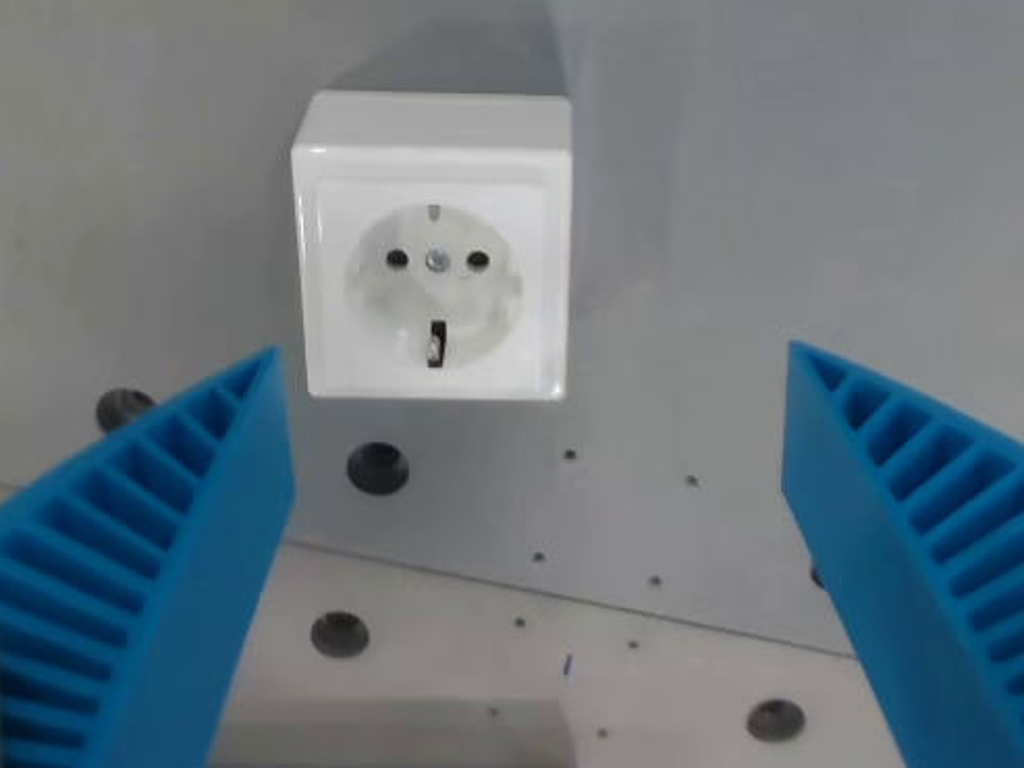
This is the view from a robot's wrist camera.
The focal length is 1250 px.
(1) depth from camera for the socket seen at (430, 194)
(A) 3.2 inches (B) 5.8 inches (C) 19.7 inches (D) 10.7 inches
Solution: D
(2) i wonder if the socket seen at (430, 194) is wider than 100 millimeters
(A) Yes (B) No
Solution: B
